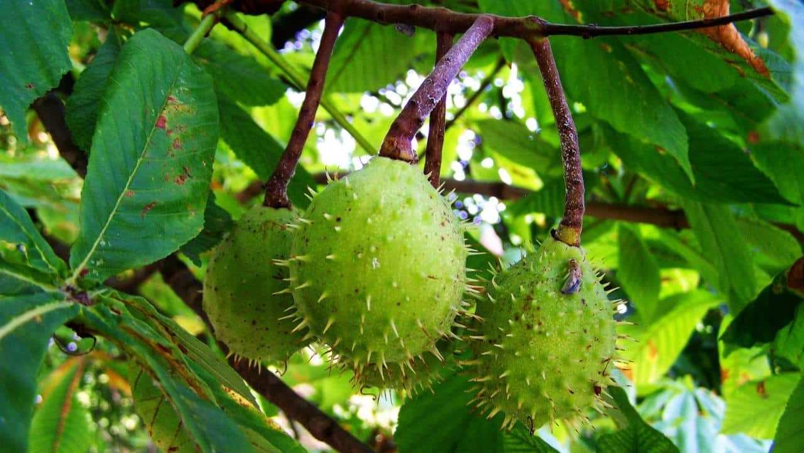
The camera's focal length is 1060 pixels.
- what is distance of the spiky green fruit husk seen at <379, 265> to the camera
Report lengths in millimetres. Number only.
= 245
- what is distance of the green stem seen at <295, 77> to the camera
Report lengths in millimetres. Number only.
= 340
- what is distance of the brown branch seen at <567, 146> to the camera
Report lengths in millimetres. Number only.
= 275
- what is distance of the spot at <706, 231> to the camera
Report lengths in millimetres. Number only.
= 399
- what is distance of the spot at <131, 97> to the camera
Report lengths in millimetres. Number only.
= 256
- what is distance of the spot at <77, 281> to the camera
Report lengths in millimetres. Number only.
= 233
